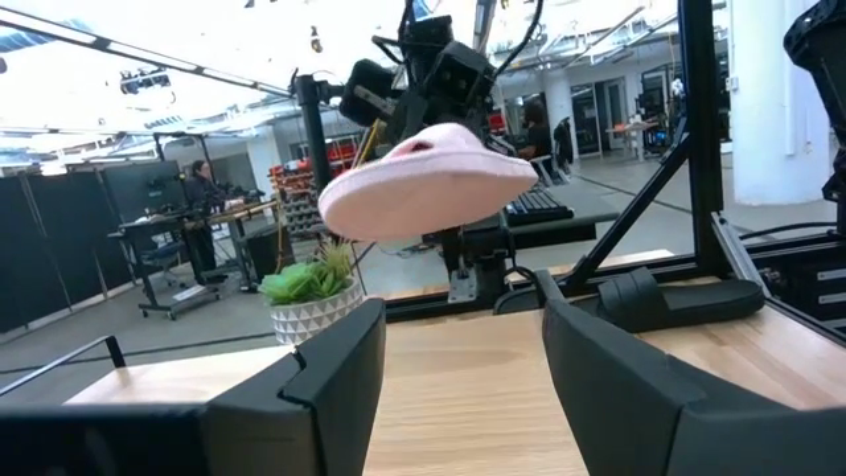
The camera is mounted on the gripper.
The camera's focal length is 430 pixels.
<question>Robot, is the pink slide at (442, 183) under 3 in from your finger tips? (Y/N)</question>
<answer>N</answer>
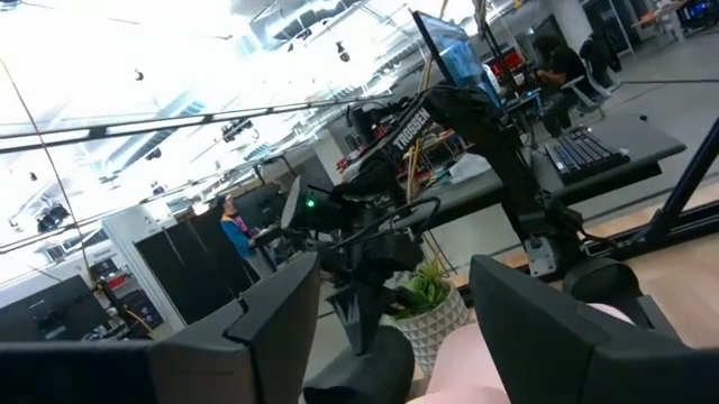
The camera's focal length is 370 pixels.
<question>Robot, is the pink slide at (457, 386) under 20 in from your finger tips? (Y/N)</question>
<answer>Y</answer>
